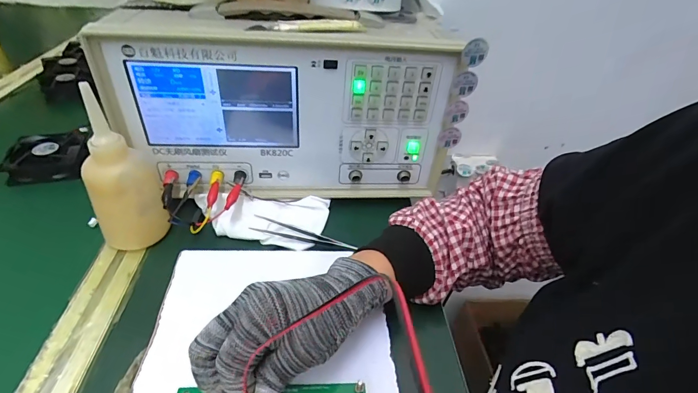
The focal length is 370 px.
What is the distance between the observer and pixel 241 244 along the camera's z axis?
39.5cm

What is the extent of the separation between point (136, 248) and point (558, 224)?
1.320 feet

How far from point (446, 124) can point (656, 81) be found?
16.38 inches

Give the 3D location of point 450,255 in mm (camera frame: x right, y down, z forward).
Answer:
(93, 53, 336)

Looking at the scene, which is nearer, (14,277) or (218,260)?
(218,260)

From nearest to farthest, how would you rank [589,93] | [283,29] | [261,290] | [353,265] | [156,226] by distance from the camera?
[261,290] < [353,265] < [283,29] < [156,226] < [589,93]

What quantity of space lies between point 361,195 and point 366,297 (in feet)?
0.610

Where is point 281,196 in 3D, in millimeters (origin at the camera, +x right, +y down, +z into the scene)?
(-80, 0, 442)

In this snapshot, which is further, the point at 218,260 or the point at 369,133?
the point at 369,133

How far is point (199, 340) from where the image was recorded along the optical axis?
0.798 ft

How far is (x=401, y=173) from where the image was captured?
44.4cm

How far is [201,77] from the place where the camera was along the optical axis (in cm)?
35.6

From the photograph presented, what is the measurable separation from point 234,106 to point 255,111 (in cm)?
2.1

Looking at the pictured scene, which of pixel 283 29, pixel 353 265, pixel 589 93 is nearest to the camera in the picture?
pixel 353 265

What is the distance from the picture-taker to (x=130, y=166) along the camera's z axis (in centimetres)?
34.9

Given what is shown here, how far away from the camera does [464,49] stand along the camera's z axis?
0.348m

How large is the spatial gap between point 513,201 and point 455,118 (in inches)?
4.47

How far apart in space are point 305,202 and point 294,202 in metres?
0.013

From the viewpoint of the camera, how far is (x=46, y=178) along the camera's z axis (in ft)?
1.527

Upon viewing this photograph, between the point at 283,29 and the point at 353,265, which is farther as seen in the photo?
the point at 283,29

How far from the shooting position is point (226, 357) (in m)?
0.234

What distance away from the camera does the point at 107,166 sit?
13.24 inches

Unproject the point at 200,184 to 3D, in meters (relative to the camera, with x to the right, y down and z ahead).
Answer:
(-0.171, -0.014, 0.427)
